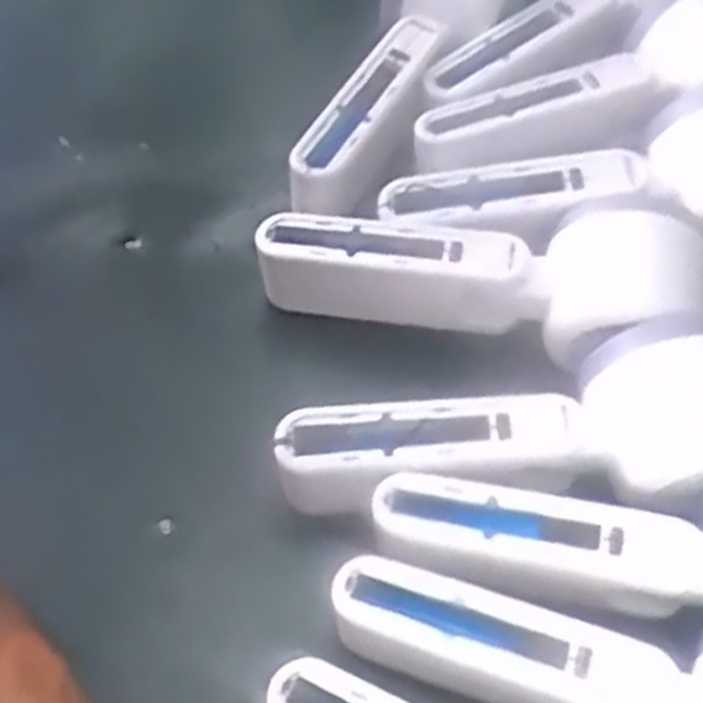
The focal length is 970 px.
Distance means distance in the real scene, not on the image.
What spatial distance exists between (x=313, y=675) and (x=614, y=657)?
0.088 metres

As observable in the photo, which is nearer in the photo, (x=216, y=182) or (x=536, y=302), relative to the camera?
(x=536, y=302)

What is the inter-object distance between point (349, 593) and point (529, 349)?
141mm

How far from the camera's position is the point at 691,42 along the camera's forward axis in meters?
0.404

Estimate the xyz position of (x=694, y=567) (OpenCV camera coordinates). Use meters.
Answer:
(0.106, 0.067, 0.311)

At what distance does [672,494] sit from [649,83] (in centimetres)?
17.4

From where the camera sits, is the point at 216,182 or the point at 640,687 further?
the point at 216,182

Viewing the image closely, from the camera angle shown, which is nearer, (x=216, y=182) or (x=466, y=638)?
(x=466, y=638)

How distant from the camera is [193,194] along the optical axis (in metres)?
0.414

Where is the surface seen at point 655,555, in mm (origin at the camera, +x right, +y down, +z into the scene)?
(94, 63, 310)

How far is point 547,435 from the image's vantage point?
33.0 centimetres

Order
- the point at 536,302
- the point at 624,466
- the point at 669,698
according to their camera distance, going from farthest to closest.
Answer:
the point at 536,302, the point at 624,466, the point at 669,698

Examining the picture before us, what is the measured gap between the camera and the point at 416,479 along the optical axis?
1.055 ft

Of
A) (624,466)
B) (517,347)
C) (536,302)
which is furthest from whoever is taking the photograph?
(517,347)

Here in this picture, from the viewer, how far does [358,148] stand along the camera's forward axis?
38.5cm

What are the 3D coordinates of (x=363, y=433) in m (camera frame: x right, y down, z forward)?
(0.004, 0.028, 0.334)

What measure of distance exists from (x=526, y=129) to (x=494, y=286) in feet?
0.249

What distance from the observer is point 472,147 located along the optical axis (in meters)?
0.390

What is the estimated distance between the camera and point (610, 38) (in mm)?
431

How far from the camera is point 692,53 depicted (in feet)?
1.322

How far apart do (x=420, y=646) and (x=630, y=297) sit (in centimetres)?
13.7

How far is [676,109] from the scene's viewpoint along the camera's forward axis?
38.7 centimetres
